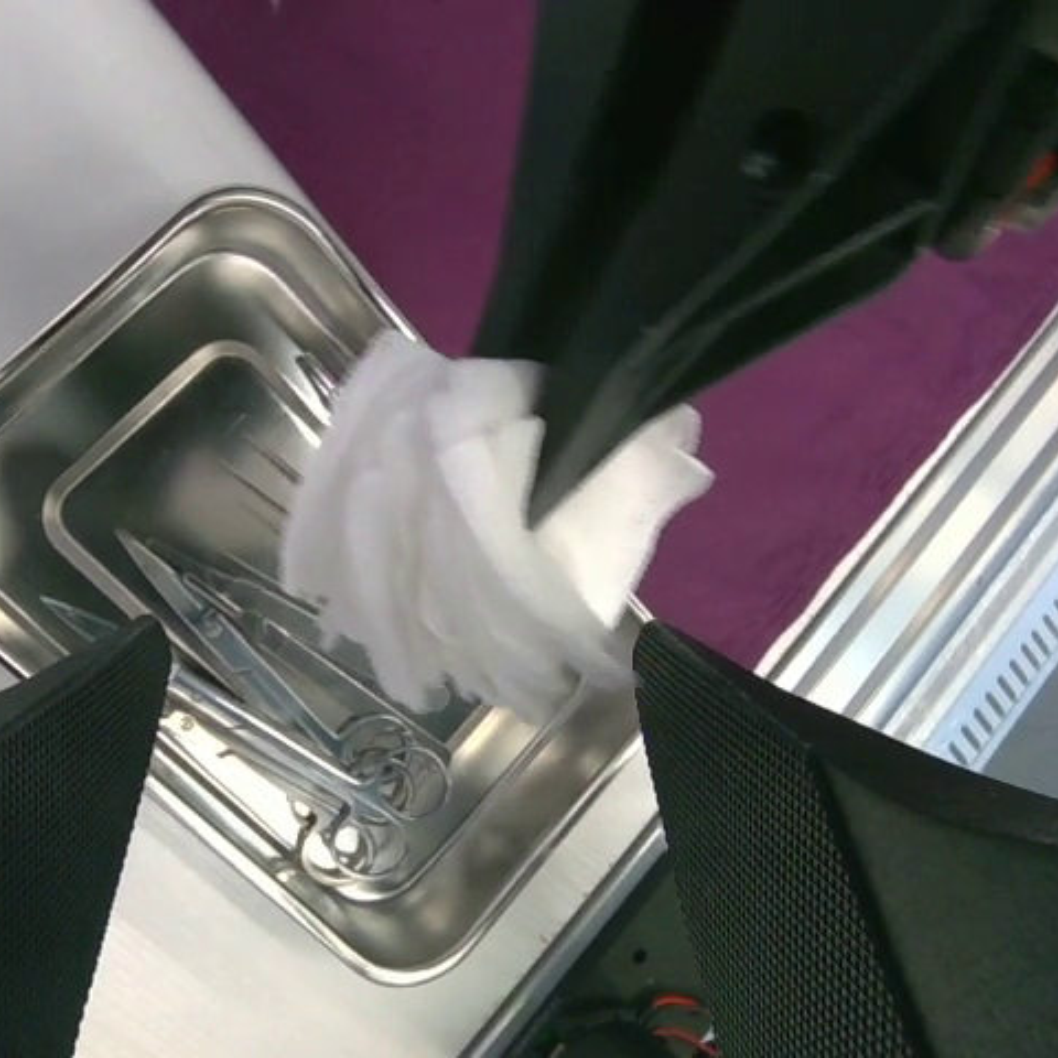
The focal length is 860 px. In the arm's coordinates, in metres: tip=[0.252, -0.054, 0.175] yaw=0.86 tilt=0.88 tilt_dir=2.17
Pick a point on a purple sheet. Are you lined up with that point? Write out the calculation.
Purple sheet: pixel (384, 104)
Where the gripper would land if lowered straight down: (400, 653)
Gap right in the image ≈ 0.041 m
Gap up in the image ≈ 0.173 m
Image right, in the arm's axes = (cos(yaw), sin(yaw)) = (cos(0.86), sin(0.86)) = (0.652, 0.758)
Image up, in the arm's axes = (-sin(yaw), cos(yaw)) = (-0.758, 0.652)
Move = gap right × image right + gap up × image up = 0.041 × (0.652, 0.758) + 0.173 × (-0.758, 0.652) = (-0.104, 0.144) m
Target = tip + move = (0.252, -0.054) + (-0.104, 0.144) = (0.148, 0.090) m
Length of the move = √((-0.104)² + 0.144²) = 0.178 m
Lined up (within 0.02 m)? 0.178 ≥ 0.02, so no
